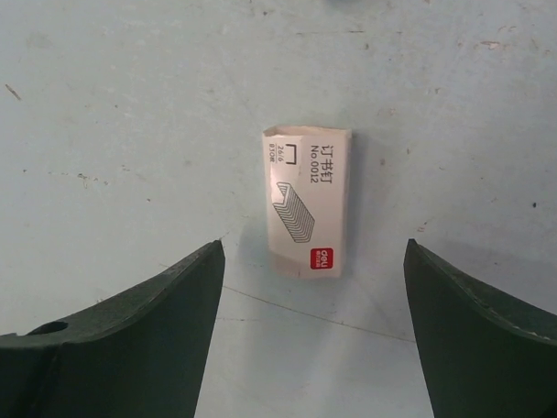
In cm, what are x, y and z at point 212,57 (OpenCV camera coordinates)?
(-2.3, -5.5, 14.6)

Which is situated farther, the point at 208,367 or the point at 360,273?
the point at 208,367

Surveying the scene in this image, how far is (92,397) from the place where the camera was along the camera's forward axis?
0.215 ft

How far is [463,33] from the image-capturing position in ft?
0.439

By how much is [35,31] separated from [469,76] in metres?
0.158

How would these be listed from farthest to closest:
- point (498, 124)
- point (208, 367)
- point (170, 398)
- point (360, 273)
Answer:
1. point (208, 367)
2. point (360, 273)
3. point (498, 124)
4. point (170, 398)

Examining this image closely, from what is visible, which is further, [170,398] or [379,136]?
[379,136]

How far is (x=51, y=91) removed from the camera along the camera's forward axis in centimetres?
15.6

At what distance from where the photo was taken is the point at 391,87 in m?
0.142

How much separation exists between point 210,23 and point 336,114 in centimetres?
5.5

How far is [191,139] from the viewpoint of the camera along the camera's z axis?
15.7cm

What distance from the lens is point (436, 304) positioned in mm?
105

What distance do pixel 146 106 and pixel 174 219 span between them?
0.046 meters

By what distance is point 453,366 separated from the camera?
9.3 cm

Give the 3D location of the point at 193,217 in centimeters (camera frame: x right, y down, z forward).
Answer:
(-3.5, 0.4, 16.8)

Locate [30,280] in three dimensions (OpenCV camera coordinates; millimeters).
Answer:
(-109, 32, 186)

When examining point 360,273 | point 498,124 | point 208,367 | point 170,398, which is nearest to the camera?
point 170,398

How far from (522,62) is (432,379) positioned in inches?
4.51

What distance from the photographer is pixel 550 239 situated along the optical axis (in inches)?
6.14

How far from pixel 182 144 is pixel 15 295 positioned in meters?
0.108

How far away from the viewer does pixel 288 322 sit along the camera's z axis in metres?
0.181

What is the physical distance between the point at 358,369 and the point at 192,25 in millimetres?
164

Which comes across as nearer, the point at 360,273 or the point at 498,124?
the point at 498,124
